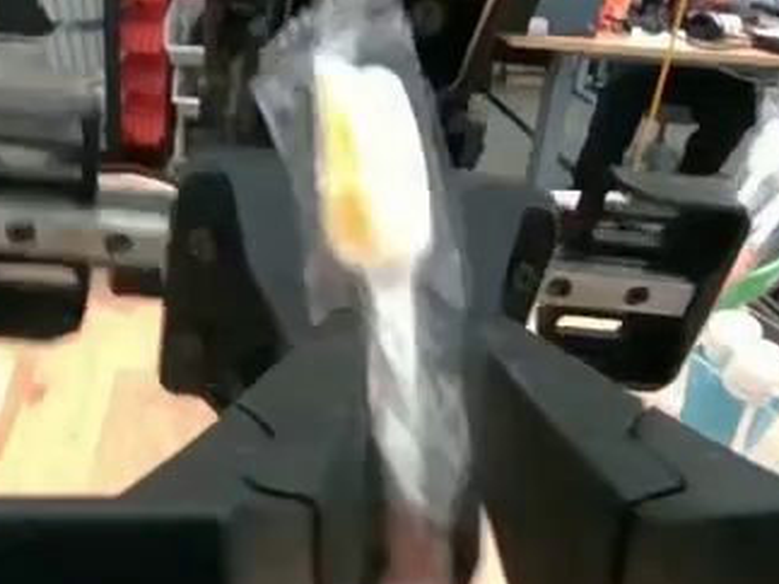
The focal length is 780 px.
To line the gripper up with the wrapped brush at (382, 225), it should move 0.2 in left and 0.6 in up.
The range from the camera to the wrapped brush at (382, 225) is 4.2 in.
